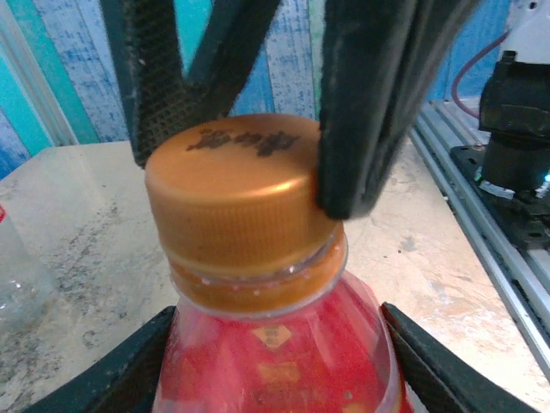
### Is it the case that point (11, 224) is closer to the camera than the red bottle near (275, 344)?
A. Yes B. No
B

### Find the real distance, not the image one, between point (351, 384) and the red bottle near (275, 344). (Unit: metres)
0.017 m

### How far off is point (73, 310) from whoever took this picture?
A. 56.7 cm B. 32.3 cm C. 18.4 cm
B

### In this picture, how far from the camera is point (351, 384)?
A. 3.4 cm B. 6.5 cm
B

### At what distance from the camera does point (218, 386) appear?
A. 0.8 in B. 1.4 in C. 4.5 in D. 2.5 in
D

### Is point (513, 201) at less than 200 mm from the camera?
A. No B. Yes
A

